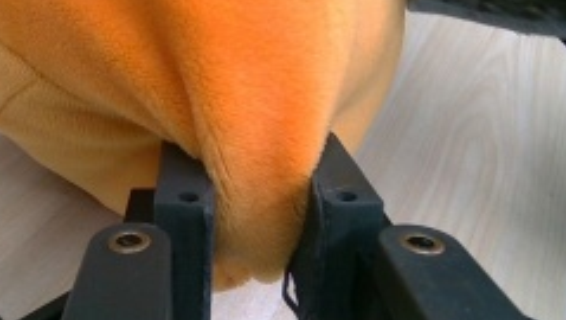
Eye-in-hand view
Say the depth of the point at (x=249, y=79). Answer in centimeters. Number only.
7.7
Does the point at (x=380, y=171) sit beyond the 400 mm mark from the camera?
nope
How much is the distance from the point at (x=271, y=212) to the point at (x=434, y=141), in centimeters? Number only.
18.5
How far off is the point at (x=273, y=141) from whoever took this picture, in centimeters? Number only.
8.1
